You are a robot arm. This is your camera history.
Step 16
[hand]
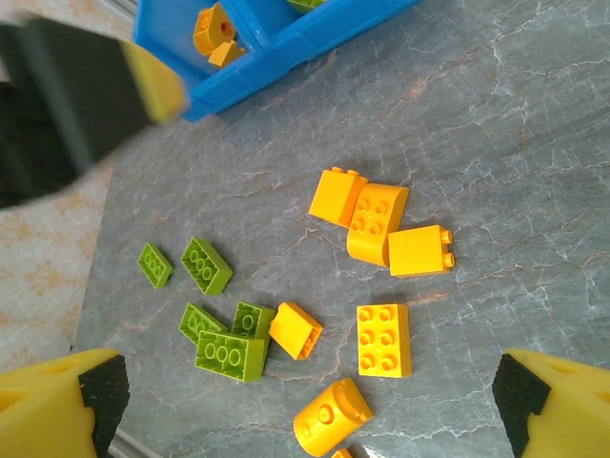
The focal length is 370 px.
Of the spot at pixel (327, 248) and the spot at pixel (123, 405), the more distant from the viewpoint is the spot at pixel (327, 248).
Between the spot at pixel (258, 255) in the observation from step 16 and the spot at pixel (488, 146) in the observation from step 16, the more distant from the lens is the spot at pixel (258, 255) in the observation from step 16.
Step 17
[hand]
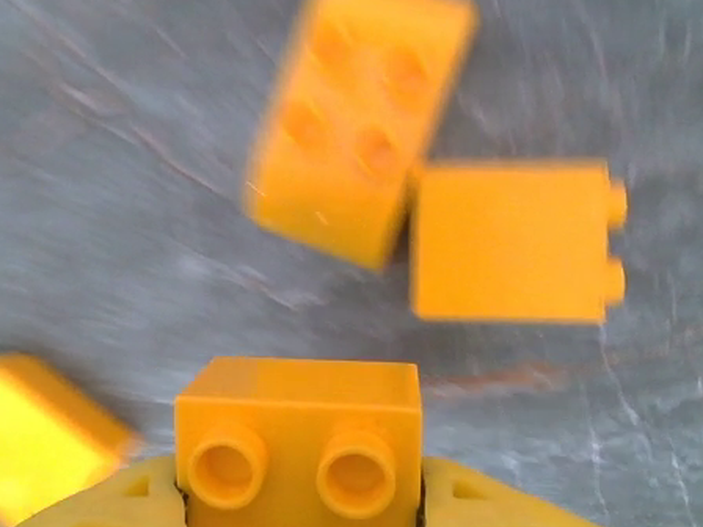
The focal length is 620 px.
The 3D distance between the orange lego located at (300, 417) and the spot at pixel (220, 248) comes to 3 inches.
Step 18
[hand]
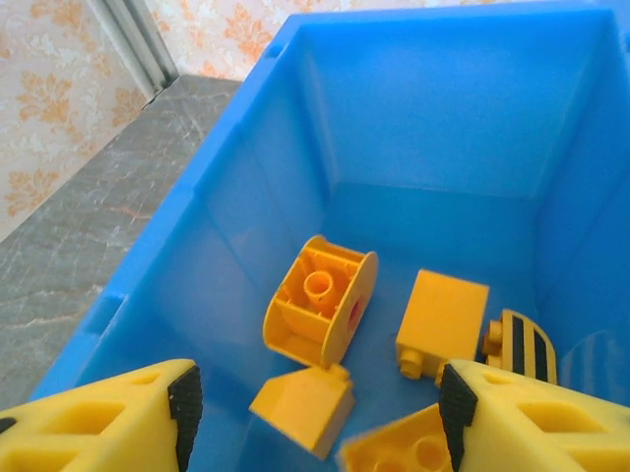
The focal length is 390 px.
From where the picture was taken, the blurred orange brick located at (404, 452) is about 6 inches away.
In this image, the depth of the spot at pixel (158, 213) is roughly 5 inches.
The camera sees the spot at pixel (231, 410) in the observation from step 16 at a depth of 14 inches.
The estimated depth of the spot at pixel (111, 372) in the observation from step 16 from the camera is 3 inches.
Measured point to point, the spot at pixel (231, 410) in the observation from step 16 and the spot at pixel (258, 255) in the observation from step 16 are 6 inches apart.
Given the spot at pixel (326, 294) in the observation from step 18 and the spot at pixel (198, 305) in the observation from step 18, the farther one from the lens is the spot at pixel (326, 294) in the observation from step 18.
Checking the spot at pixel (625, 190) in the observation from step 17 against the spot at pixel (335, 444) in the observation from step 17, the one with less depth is the spot at pixel (335, 444) in the observation from step 17.
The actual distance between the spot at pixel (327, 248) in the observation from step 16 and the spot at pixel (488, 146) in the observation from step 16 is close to 6 inches.
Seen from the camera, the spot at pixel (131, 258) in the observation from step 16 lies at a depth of 21 inches.
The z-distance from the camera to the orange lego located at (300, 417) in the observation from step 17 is 3 inches.
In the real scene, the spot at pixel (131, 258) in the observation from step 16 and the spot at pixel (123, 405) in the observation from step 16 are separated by 19 inches, point to point.
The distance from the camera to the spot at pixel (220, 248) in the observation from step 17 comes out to 6 inches.
